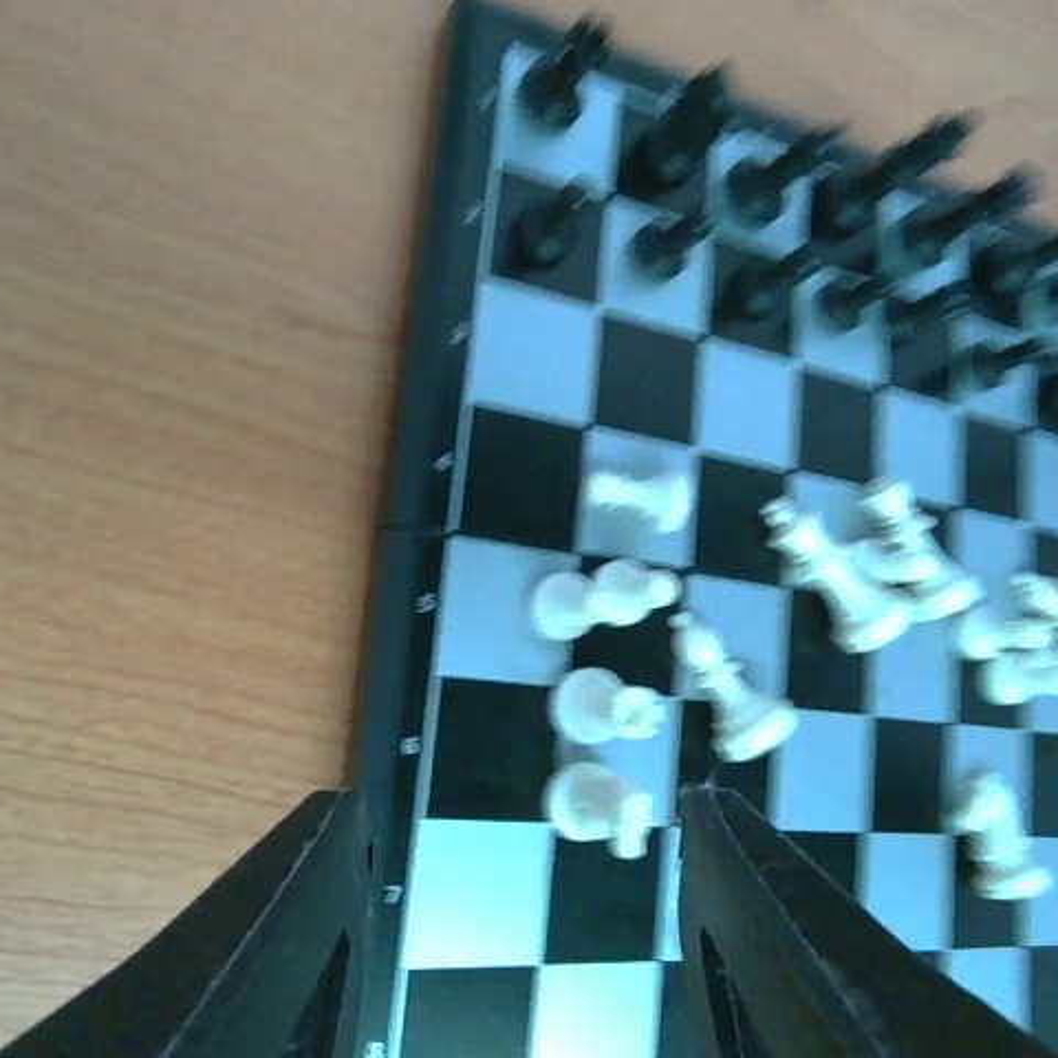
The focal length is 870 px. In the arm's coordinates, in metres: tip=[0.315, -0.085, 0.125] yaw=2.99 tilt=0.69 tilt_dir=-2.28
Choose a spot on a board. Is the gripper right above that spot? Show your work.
Board: at (525, 942)
Spot straight below the gripper: (327, 745)
Error right in the image ≈ 0.043 m
Error up in the image ≈ -0.044 m
Image right, in the arm's axes = (cos(yaw), sin(yaw)) = (cos(2.99), sin(2.99)) = (-0.989, 0.151)
Image up, in the arm's axes = (-sin(yaw), cos(yaw)) = (-0.151, -0.989)
Move = error right × image right + error up × image up = 0.043 × (-0.989, 0.151) + (-0.044) × (-0.151, -0.989) = (-0.036, 0.050) m
Goal = tip + move = (0.315, -0.085) + (-0.036, 0.050) = (0.279, -0.035) m
Length of the move = √((-0.036)² + 0.050²) = 0.062 m
Lined up (within 0.02 m)? 0.062 ≥ 0.02, so no
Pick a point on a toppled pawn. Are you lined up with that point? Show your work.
Toppled pawn: at (589, 803)
Spot straight below the gripper: (327, 745)
Error right in the image ≈ 0.058 m
Error up in the image ≈ -0.013 m
Image right, in the arm's axes = (cos(yaw), sin(yaw)) = (cos(2.99), sin(2.99)) = (-0.989, 0.151)
Image up, in the arm's axes = (-sin(yaw), cos(yaw)) = (-0.151, -0.989)
Move = error right × image right + error up × image up = 0.058 × (-0.989, 0.151) + (-0.013) × (-0.151, -0.989) = (-0.055, 0.022) m
Goal = tip + move = (0.315, -0.085) + (-0.055, 0.022) = (0.260, -0.063) m
Length of the move = √((-0.055)² + 0.022²) = 0.059 m
Lined up (within 0.02 m)? 0.059 ≥ 0.02, so no
